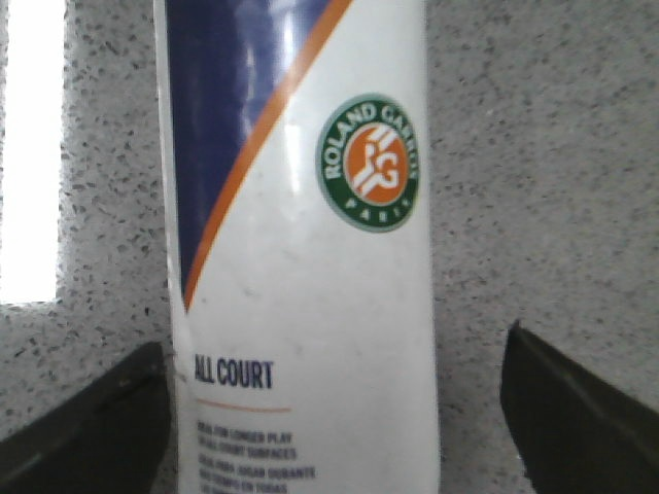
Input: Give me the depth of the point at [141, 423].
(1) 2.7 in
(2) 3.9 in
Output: (2)
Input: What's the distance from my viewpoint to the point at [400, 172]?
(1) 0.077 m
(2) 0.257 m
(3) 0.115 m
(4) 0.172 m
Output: (3)
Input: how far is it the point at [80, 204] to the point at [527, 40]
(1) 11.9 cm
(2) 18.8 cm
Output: (2)
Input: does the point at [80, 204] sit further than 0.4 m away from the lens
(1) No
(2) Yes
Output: (1)
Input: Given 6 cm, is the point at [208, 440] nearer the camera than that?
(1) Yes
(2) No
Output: (2)
